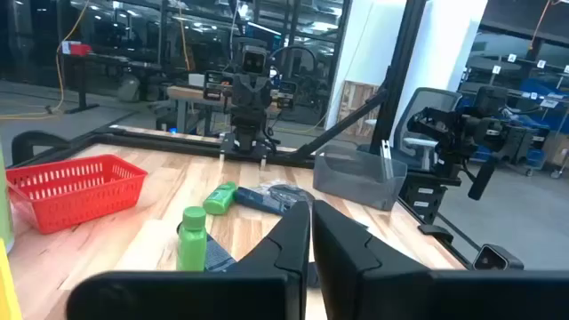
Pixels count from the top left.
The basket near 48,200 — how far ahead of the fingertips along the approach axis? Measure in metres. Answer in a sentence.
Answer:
Moving straight along its axis, the tool tip reaches the level of the basket near 48,200 after 0.21 metres.
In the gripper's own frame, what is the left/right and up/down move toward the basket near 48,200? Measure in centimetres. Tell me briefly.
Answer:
Move 30 centimetres to the left and 10 centimetres down.
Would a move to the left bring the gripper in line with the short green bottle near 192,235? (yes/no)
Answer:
yes
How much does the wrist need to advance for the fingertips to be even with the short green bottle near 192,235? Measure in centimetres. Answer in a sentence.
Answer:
Looking down the gripper's axis, the fingertips are behind the short green bottle near 192,235 by 15 centimetres.
